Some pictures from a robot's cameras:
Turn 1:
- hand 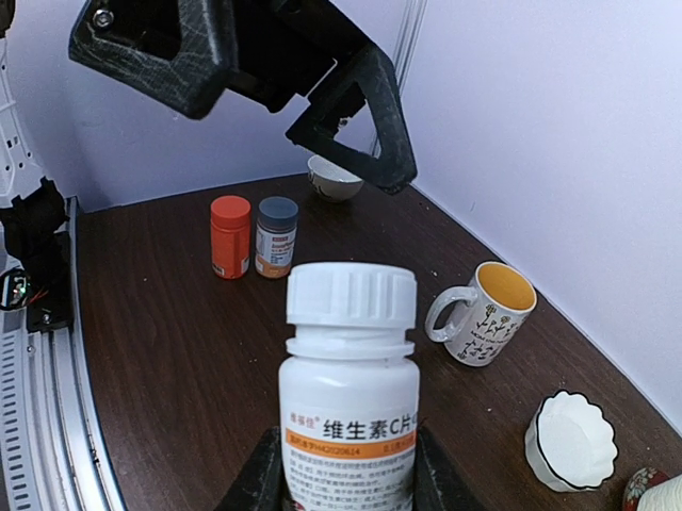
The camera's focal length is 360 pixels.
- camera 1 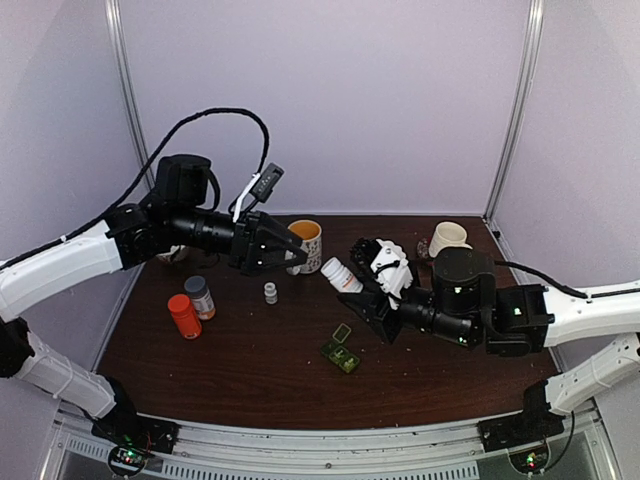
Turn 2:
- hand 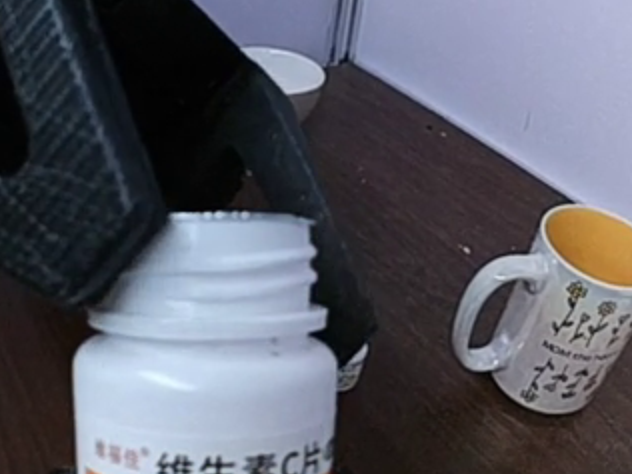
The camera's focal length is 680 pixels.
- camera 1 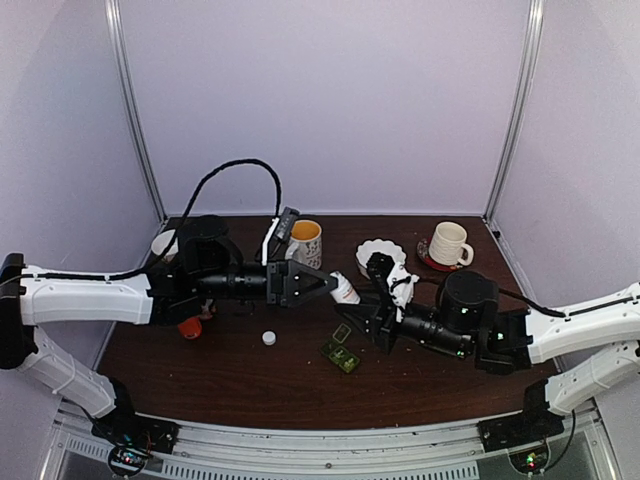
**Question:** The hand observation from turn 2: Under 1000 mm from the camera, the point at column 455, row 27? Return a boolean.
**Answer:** True

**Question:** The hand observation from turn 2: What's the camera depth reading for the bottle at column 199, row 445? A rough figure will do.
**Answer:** 68 mm.

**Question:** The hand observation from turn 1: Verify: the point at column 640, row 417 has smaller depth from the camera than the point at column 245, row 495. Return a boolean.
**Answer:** False

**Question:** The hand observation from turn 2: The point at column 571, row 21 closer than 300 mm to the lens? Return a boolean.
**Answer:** False

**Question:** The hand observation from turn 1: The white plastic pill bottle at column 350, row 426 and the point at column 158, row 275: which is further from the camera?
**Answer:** The point at column 158, row 275.

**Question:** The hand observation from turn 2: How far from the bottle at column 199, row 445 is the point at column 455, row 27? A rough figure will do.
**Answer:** 785 mm.

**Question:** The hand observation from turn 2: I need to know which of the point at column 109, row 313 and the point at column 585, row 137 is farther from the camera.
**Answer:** The point at column 585, row 137.

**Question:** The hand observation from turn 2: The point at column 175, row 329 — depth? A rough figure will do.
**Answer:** 70 mm.

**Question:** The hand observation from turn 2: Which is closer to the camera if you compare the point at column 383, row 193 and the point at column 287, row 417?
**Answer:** The point at column 287, row 417.

